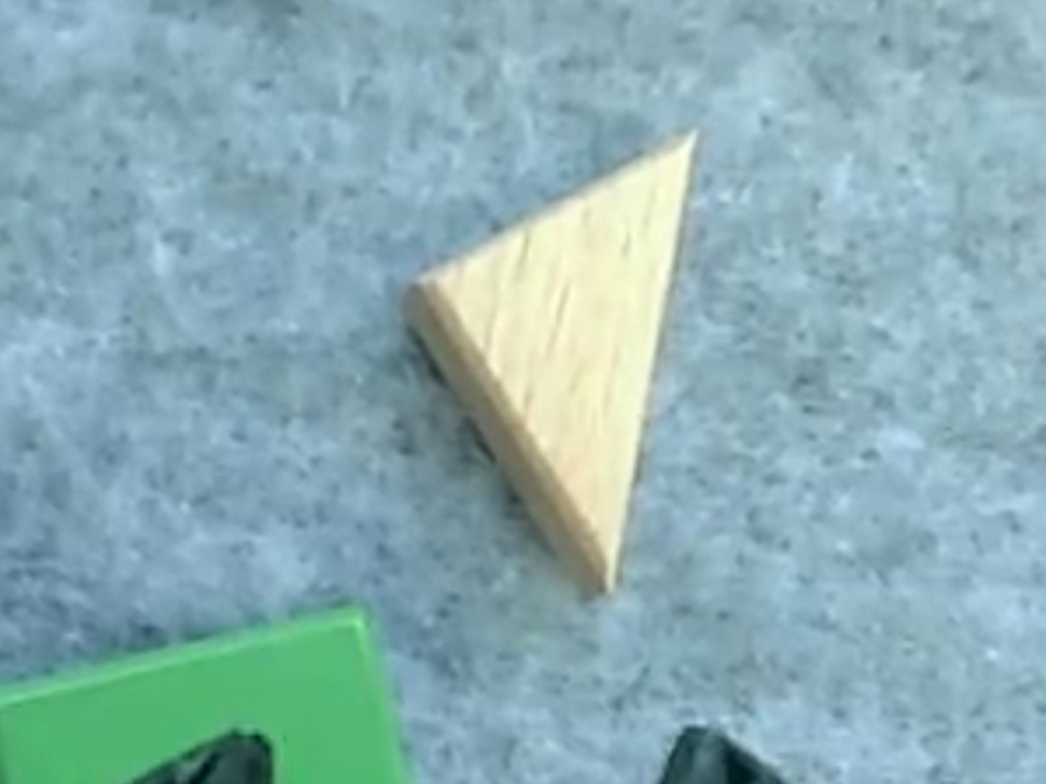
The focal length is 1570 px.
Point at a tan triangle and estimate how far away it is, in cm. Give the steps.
Position in the image: (543, 323)
Endpoints: (413, 323), (654, 367)
Size in the image = √((654 − 413)² + (367 − 323)²) = 245 px
True size ≈ 2.3 cm
Depth = focal length × true size / size in the image = 1570 × 2.3 / 245 = 14.7 cm
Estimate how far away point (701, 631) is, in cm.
15.7
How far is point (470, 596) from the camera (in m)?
0.15
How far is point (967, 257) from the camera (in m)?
0.17
